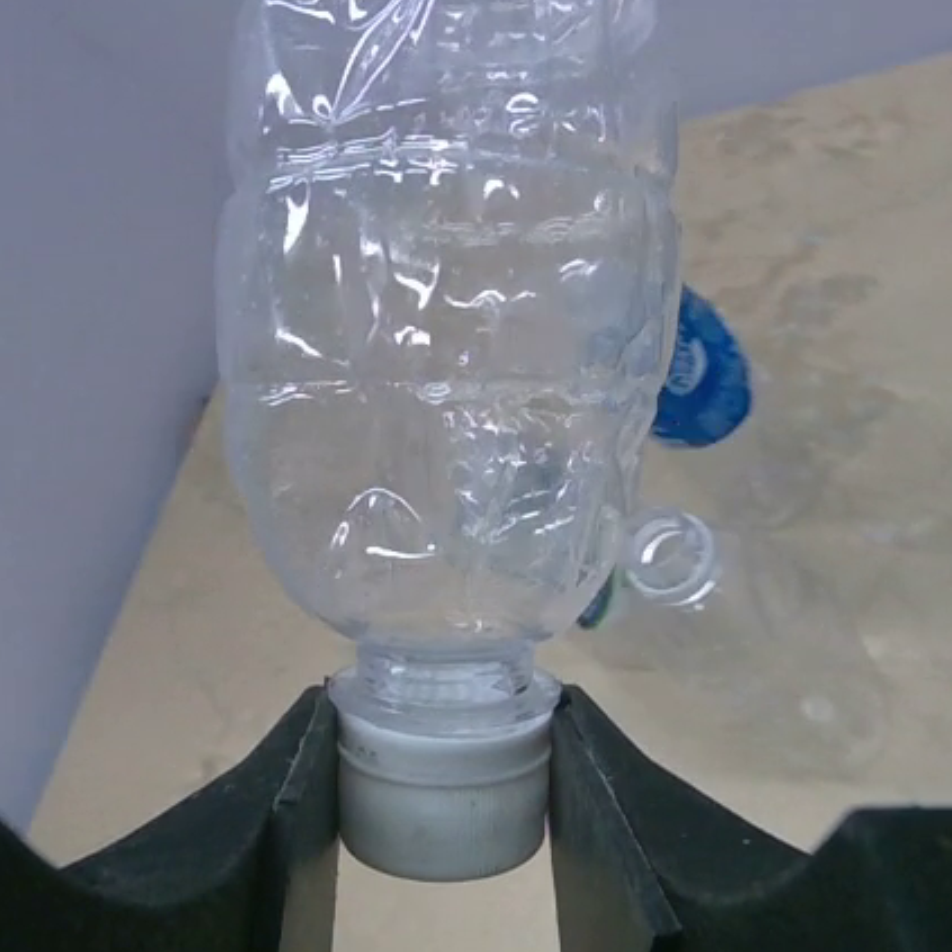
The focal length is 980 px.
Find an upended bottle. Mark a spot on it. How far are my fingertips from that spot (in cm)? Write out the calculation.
Where the fingertips would meet: at (447, 713), depth ≈ 14.6 cm
Upended bottle: at (448, 304), depth ≈ 10.7 cm
Forward = object depth - fingertip depth = 10.7 - 14.6 = -3.9 cm
Right of the fingertips ≈ 0.1 cm
Down from the fingertips ≈ -5.4 cm
Distance = √(forward² + right² + down²) = √((-3.9)² + 0.1² + (-5.4)²) = 6.7 cm
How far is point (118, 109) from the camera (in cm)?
88.5
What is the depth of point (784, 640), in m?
0.51
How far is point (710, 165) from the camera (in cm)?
70.4
